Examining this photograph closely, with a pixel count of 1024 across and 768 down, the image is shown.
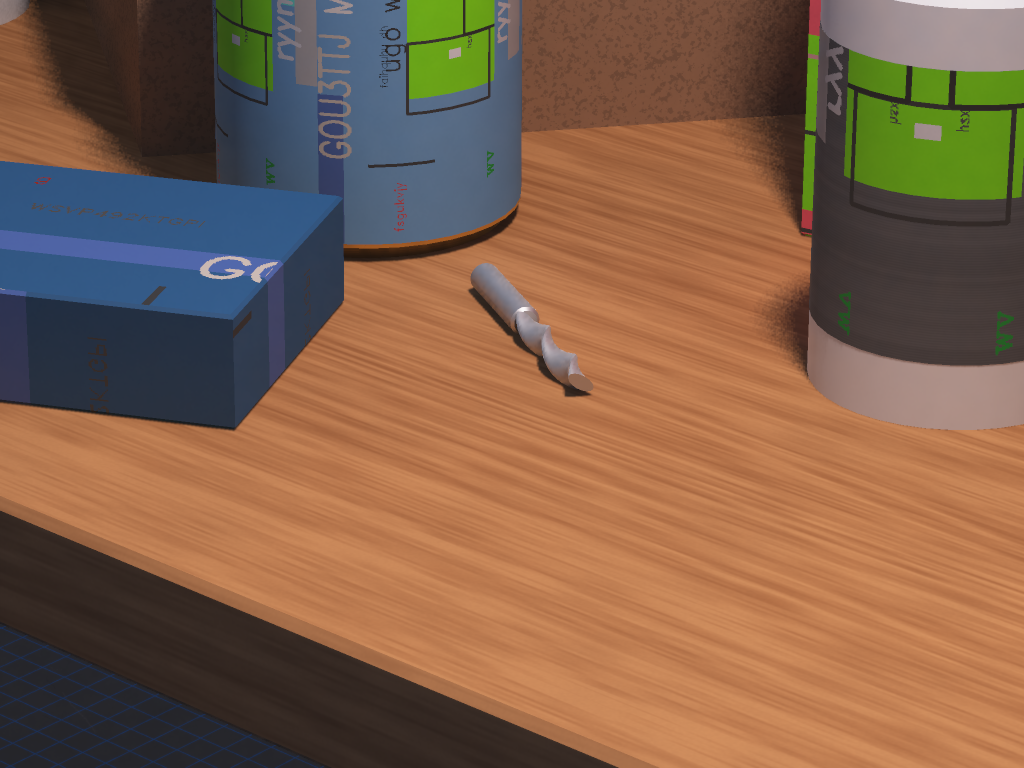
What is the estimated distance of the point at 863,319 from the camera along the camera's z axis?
848 millimetres

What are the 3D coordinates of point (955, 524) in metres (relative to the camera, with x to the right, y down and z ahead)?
(0.090, 0.029, 0.806)

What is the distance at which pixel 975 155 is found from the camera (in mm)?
825

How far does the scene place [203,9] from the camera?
0.992 meters

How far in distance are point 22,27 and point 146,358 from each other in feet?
0.909

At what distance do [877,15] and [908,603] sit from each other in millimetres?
129

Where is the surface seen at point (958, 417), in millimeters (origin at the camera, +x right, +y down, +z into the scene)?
(95, 7, 848)

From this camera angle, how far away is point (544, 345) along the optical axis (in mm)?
876

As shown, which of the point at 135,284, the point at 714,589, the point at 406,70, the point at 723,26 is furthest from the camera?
the point at 723,26

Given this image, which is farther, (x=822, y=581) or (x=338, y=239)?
(x=338, y=239)

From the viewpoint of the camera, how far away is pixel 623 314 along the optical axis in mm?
908

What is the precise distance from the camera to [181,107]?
1.000 metres

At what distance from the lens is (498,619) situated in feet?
2.509

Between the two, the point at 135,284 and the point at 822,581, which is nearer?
the point at 822,581

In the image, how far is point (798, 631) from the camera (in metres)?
0.761

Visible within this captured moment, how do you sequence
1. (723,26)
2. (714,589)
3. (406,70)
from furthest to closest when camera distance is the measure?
1. (723,26)
2. (406,70)
3. (714,589)

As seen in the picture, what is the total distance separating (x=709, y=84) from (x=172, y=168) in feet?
0.466

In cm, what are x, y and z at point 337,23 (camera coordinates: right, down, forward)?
(-4.0, -8.3, 91.3)

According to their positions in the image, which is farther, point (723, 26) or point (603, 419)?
point (723, 26)

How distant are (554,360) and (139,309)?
94mm

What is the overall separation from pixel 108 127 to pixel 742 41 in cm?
16.5

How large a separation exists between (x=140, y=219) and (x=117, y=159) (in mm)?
116

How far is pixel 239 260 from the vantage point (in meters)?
0.865
